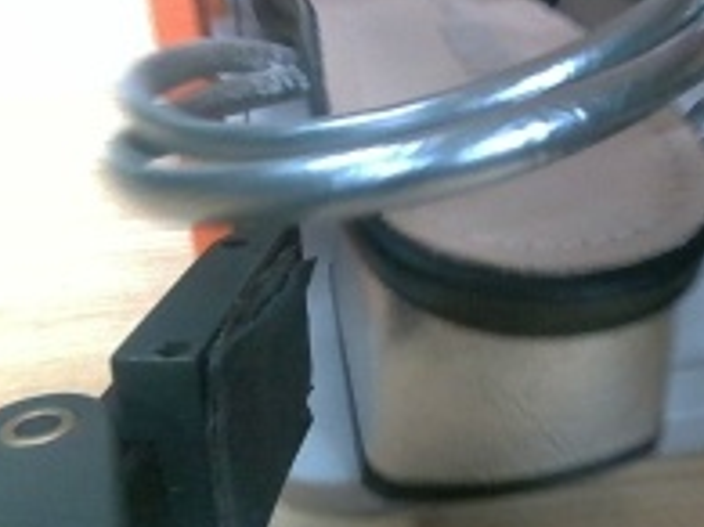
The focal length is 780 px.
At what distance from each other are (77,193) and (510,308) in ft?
0.433

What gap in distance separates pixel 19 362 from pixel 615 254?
0.394 feet

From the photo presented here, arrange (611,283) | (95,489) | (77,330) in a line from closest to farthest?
(95,489) < (611,283) < (77,330)

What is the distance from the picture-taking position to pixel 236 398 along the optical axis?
78 millimetres

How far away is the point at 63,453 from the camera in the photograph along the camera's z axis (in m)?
0.068

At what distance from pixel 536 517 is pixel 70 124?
0.148 metres

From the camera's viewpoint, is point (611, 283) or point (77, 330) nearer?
point (611, 283)

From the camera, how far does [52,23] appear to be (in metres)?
0.237

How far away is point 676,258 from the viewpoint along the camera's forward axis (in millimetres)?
87

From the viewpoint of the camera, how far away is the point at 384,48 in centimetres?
11.5

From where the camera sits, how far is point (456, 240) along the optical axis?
0.089 meters

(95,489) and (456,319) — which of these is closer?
(95,489)

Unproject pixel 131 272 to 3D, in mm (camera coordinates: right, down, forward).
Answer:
(-45, 2, 174)

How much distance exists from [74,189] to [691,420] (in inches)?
5.66

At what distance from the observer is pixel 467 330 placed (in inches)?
3.63

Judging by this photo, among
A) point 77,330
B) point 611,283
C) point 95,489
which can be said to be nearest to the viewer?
point 95,489

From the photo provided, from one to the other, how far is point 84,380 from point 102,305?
0.018 metres

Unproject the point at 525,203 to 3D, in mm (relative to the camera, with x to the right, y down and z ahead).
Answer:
(21, -7, 93)

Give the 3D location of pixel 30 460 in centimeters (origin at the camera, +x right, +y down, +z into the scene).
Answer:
(-2.5, 1.6, 6.7)

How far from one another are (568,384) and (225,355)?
45 millimetres

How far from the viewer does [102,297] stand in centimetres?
17.0

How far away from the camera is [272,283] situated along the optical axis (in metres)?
0.094

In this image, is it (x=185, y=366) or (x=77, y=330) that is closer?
(x=185, y=366)
